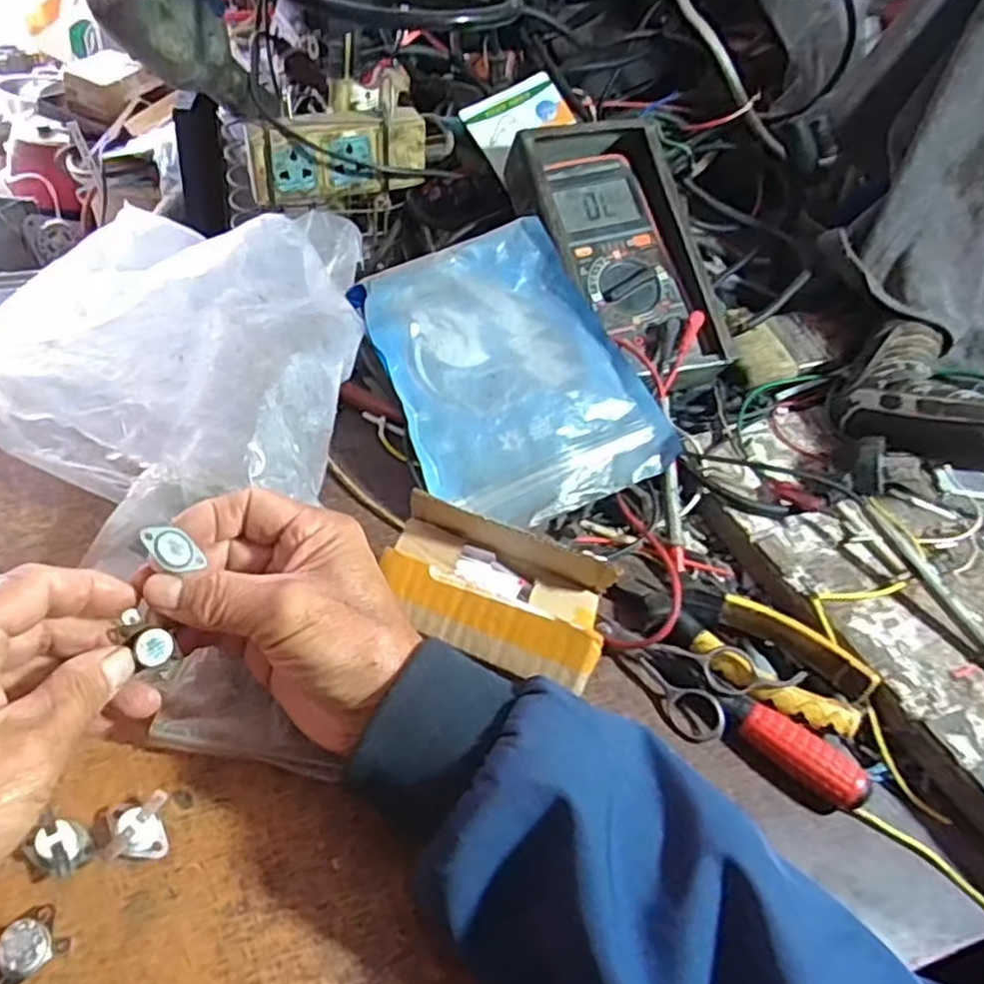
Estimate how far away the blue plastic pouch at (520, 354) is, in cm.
47.2
